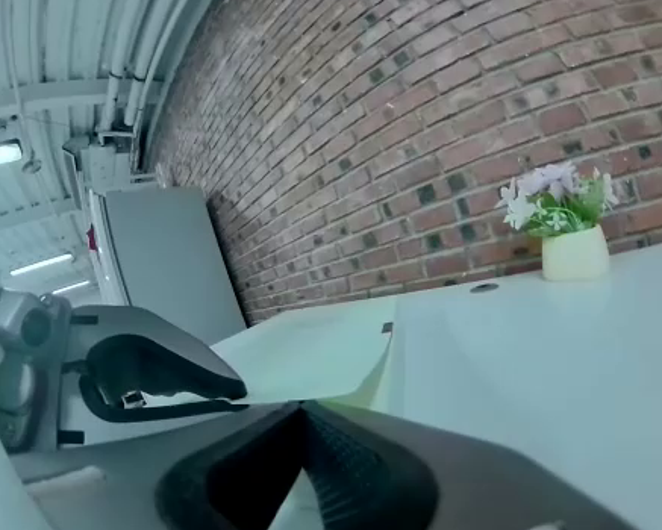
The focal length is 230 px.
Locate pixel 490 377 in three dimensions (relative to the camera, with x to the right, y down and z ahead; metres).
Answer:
(0.157, 0.103, 0.186)

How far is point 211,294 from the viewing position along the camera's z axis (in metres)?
0.996

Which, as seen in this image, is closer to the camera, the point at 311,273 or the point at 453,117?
the point at 453,117

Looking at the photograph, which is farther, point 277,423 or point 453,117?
point 453,117

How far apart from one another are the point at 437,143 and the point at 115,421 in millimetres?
675

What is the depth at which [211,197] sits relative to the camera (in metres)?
1.153

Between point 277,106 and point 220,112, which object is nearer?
point 277,106

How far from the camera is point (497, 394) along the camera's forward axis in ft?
0.529

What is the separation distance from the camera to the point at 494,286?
1.366 feet

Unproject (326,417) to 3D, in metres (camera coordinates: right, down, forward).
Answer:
(0.000, 0.065, 0.086)

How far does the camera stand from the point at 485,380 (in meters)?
0.184

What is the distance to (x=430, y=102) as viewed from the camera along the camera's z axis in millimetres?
484

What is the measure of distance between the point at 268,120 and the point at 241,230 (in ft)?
1.668

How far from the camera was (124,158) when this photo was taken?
163.7 centimetres

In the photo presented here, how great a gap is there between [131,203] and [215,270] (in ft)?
1.674

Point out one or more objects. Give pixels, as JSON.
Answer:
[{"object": "brick wall", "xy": [450, 85]}]

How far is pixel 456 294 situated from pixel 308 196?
54.4cm

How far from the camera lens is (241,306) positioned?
1.214 metres
